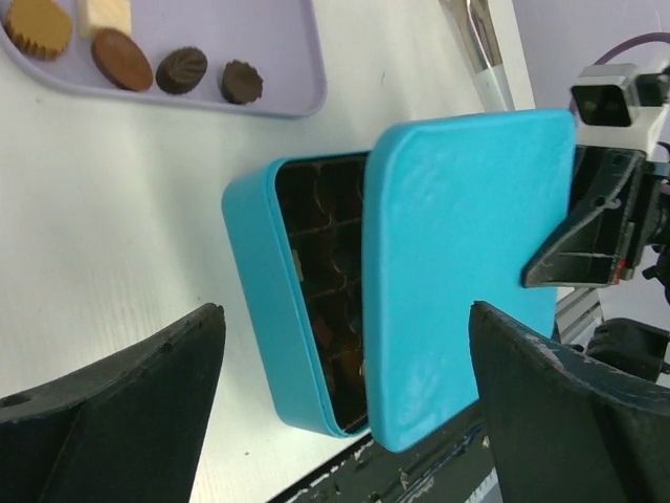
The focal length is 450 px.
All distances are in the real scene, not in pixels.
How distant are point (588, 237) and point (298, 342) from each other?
0.721 feet

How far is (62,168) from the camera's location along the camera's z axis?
24.7 cm

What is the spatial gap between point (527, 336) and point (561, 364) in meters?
0.016

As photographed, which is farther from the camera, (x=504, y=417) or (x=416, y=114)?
(x=416, y=114)

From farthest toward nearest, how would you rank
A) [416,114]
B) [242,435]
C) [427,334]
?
[416,114] → [242,435] → [427,334]

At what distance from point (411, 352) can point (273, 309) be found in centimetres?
9.3

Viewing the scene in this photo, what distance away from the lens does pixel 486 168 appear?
9.55 inches

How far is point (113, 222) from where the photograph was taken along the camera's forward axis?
26.1cm

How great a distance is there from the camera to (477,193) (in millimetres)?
245

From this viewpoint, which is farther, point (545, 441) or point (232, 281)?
point (232, 281)

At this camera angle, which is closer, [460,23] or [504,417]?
[504,417]

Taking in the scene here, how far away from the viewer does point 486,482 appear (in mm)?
463

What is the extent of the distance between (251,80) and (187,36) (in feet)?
0.163

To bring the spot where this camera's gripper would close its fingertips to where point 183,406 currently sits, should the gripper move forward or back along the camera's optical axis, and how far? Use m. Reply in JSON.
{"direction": "back", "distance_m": 0.038}

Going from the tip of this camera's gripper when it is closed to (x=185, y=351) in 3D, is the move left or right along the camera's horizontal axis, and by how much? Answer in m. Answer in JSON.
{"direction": "left", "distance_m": 0.040}

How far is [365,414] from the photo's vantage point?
0.947 feet

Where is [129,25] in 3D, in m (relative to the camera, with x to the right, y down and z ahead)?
(-0.119, -0.130, 0.264)

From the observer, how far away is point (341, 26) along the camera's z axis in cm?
41.1

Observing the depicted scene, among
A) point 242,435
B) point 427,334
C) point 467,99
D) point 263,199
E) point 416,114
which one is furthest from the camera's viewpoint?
point 467,99

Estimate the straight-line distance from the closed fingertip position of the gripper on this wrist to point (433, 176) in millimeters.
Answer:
98

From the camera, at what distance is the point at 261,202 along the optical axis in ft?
0.887

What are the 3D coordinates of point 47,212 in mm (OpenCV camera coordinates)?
(-150, -20, 240)

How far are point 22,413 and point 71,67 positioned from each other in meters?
0.248

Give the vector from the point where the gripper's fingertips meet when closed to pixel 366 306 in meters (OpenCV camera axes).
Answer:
(0.012, 0.008, 0.076)

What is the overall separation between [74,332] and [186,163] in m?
0.120

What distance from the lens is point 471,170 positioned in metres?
0.235

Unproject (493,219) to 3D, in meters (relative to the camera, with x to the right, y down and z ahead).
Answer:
(0.093, -0.019, 0.260)
